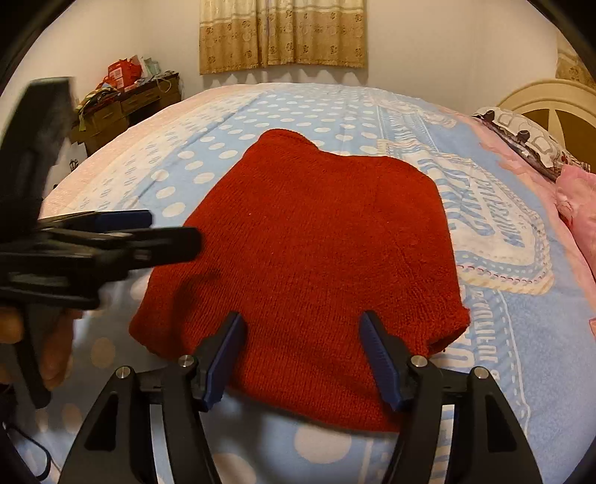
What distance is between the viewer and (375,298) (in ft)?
0.42

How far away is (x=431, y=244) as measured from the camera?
14.2 centimetres

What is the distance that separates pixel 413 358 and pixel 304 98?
29.67 inches

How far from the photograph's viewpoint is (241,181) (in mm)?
201

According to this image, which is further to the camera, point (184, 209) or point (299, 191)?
point (184, 209)

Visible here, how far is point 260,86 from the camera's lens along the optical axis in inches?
34.66

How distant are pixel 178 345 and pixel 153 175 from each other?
1.037ft

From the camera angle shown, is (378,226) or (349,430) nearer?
(349,430)

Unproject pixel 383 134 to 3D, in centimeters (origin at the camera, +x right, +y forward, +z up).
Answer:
(16.2, 37.5, 23.6)

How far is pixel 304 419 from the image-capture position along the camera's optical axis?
0.10 metres

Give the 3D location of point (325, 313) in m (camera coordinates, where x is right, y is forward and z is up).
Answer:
(0.014, 0.124, -0.031)

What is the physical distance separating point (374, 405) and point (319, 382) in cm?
3.1

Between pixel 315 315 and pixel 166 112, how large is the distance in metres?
0.99

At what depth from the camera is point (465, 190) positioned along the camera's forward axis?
0.26m

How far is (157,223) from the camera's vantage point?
222mm

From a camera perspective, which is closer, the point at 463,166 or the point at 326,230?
the point at 326,230

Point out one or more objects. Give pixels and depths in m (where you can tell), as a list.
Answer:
- cluttered wooden dresser [126, 100]
- blue polka-dot bedspread [335, 115]: 0.455 m
- red knitted garment [308, 245]: 0.155 m

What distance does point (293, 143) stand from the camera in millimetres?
256
